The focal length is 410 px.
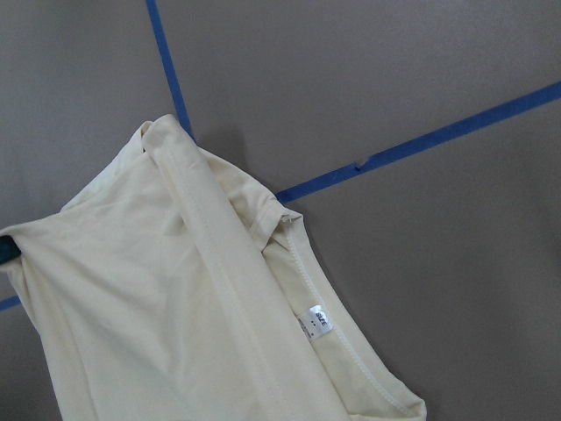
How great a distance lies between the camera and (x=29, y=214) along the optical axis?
421mm

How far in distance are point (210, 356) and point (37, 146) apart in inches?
11.42

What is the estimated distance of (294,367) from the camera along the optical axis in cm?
27.9

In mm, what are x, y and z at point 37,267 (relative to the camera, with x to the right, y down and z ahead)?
(-235, 57, 390)

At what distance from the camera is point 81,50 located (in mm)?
408

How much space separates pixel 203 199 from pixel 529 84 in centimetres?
23.2

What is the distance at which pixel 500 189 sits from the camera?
10.23 inches

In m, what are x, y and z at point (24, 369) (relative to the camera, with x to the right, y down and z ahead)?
(-0.263, 0.164, 0.412)

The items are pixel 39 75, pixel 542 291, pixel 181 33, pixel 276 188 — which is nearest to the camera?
pixel 542 291

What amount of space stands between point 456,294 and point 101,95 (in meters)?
0.358

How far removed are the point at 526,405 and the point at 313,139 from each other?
0.731ft

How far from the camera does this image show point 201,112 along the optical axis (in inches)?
13.64

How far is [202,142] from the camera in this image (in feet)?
1.129

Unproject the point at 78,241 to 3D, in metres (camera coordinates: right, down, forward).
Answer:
(-0.188, 0.030, 0.376)

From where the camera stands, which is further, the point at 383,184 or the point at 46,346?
the point at 46,346

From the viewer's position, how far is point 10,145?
44.0cm

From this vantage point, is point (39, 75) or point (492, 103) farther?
point (39, 75)

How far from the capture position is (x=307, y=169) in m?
0.306

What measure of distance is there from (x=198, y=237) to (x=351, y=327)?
128mm

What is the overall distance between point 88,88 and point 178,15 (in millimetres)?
118

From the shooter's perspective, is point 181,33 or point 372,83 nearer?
point 372,83

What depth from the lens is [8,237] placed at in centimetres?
37.8

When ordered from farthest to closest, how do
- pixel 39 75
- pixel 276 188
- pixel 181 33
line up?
pixel 39 75 > pixel 181 33 > pixel 276 188
